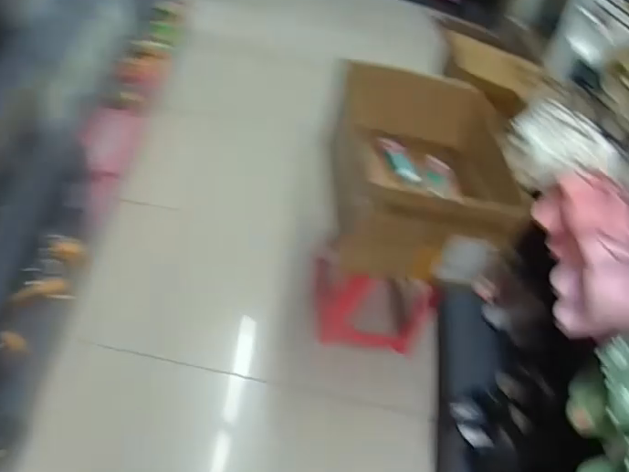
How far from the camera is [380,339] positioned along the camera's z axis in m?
1.73

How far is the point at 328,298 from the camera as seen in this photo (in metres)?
1.76

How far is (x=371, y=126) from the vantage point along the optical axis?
1.54m

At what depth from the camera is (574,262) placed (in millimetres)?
1249

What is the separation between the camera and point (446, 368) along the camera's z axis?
1.70 metres

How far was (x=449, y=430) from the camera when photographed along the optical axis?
1.50 m

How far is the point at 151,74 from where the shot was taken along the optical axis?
2.05 meters

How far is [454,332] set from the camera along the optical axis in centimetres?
175.7
